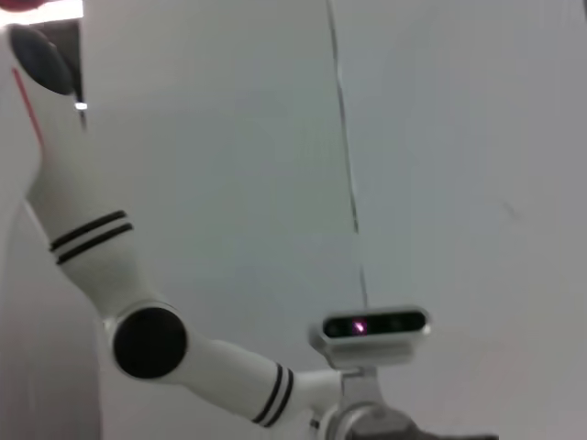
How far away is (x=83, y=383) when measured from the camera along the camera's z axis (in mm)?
1041

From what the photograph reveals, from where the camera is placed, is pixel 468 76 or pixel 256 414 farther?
pixel 468 76

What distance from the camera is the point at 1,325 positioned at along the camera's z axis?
104.6cm

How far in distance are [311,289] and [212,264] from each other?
0.484 ft

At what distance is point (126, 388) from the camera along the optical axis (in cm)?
77.4

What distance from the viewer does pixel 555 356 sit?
77.8cm

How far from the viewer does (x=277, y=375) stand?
0.477 meters

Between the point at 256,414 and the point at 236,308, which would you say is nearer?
the point at 256,414

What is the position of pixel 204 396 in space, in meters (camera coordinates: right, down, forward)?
(-0.079, 0.146, 0.464)

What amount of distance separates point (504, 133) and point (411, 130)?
0.138 meters

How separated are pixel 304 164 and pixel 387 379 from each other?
33.1 cm

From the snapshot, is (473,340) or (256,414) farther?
(473,340)

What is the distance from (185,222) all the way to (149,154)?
4.65 inches

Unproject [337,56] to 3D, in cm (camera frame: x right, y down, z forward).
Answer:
(5.7, -25.3, 85.4)

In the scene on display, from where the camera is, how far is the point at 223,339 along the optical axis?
0.783 metres

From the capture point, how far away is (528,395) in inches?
30.31

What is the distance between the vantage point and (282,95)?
845 millimetres

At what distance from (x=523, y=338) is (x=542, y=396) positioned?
0.263 feet

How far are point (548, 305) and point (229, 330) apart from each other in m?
0.452

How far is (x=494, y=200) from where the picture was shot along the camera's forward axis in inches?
32.13

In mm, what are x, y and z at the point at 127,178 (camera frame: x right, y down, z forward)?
(-256, -64, 826)
